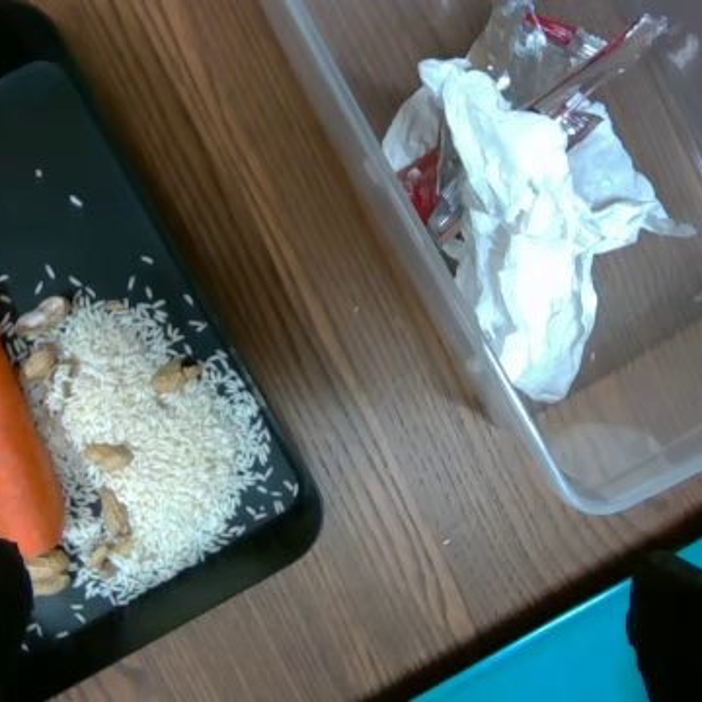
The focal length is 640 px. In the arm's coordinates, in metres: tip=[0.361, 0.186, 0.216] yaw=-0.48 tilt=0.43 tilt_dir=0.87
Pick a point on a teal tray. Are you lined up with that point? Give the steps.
Teal tray: at (570, 662)
Where the gripper would land: (283, 402)
Offset right in the image ≈ 0.151 m
Offset up in the image ≈ -0.137 m
Image right, in the arm's axes = (cos(yaw), sin(yaw)) = (cos(-0.48), sin(-0.48)) = (0.887, -0.462)
Image up, in the arm's axes = (-sin(yaw), cos(yaw)) = (0.462, 0.887)
Move = offset right * image right + offset up * image up = 0.151 * (0.887, -0.462) + (-0.137) * (0.462, 0.887) = (0.071, -0.191) m
Goal = tip + move = (0.361, 0.186) + (0.071, -0.191) = (0.432, -0.005) m
Distance to move = sqrt(0.071^2 + (-0.191)^2) = 0.204 m
Lined up (within 0.02 m)? 0.204 >= 0.02, so no
